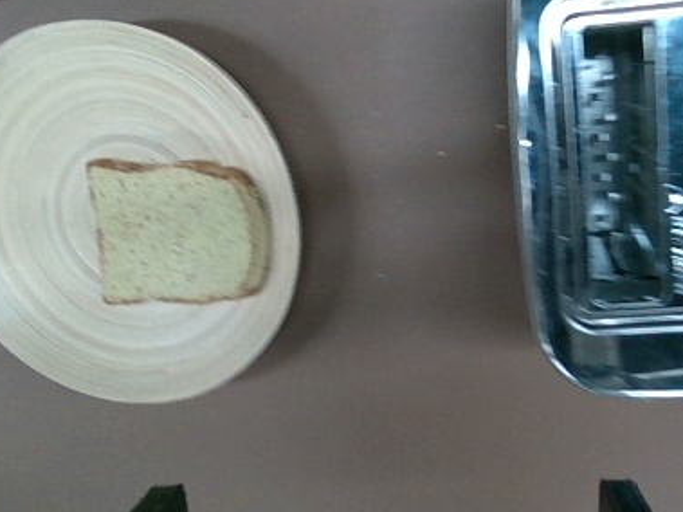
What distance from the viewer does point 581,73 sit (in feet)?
1.052

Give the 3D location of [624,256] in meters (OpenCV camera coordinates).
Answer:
(0.173, 0.001, 0.408)

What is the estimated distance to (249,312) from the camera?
56.6 centimetres

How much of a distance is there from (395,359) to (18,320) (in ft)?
1.035

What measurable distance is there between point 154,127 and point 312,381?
242 millimetres

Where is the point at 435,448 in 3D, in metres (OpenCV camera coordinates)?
(0.080, 0.162, 0.588)

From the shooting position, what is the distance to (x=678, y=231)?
1.063 ft

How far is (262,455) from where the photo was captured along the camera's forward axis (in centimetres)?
63.5

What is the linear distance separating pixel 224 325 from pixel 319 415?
115 mm

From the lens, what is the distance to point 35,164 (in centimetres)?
59.3

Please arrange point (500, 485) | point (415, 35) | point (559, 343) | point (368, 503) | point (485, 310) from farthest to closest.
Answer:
1. point (368, 503)
2. point (500, 485)
3. point (485, 310)
4. point (415, 35)
5. point (559, 343)

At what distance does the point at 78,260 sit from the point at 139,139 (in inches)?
4.73

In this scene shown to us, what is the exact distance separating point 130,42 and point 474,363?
35.5 cm

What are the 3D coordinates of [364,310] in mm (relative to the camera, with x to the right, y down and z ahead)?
(21, 45, 574)

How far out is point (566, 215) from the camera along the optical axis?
1.114ft

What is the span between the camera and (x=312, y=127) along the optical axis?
547 millimetres

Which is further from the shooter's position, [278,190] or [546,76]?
[278,190]

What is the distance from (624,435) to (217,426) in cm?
35.0

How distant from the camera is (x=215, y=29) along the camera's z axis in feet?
1.796

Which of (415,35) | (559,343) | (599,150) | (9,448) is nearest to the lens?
(559,343)

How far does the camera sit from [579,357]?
0.356 m

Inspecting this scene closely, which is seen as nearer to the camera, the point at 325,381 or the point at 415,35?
the point at 415,35
